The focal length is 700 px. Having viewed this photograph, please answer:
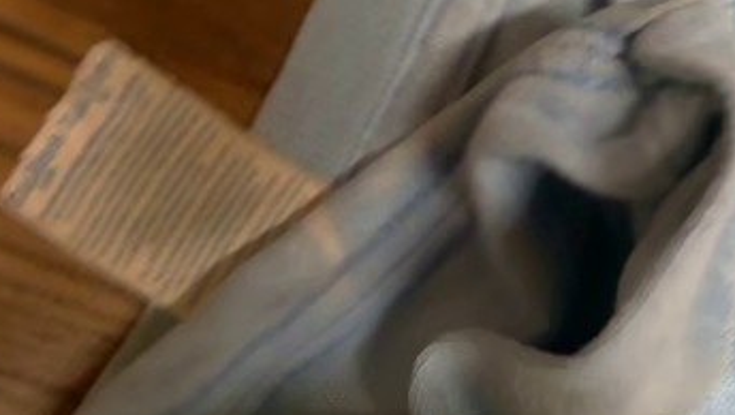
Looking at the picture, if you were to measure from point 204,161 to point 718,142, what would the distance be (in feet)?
0.238

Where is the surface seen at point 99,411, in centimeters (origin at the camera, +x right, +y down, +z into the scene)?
(-3.7, 2.9, 10.1)

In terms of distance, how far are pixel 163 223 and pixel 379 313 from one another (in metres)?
0.033

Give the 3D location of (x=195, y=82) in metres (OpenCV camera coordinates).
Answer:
(-0.023, -0.017, 0.097)

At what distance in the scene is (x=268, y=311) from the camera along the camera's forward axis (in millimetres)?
100

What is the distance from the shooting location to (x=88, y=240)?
100 mm

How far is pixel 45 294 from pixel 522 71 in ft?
0.239

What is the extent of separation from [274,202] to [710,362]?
0.231ft

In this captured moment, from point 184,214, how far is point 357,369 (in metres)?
0.033

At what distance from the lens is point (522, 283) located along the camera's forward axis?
9.8cm

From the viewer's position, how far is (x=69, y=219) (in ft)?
0.327

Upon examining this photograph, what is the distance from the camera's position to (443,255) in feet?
0.330

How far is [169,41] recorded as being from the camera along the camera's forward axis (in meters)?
0.096

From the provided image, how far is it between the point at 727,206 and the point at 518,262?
0.031 m

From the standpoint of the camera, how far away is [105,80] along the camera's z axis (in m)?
0.097

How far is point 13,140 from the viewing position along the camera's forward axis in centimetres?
9.7

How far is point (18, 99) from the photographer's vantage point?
0.317 feet

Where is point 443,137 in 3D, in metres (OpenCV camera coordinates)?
(0.011, -0.010, 0.098)
